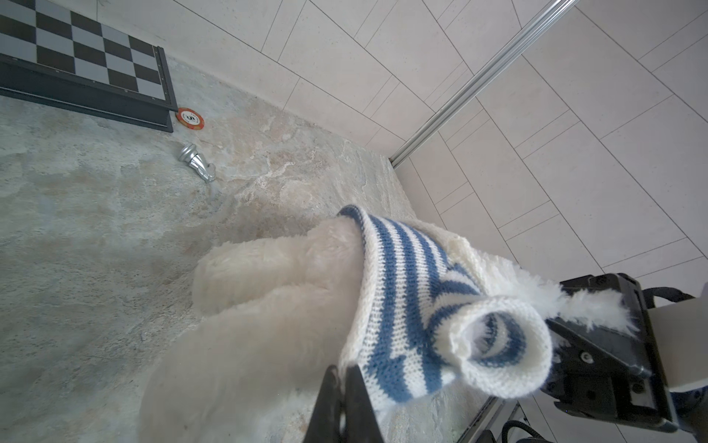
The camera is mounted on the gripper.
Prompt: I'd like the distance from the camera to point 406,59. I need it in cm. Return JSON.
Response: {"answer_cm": 61.9}

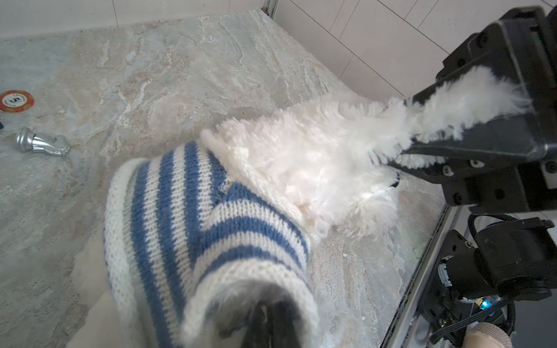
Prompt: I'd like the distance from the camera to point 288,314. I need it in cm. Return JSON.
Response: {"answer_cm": 8.6}

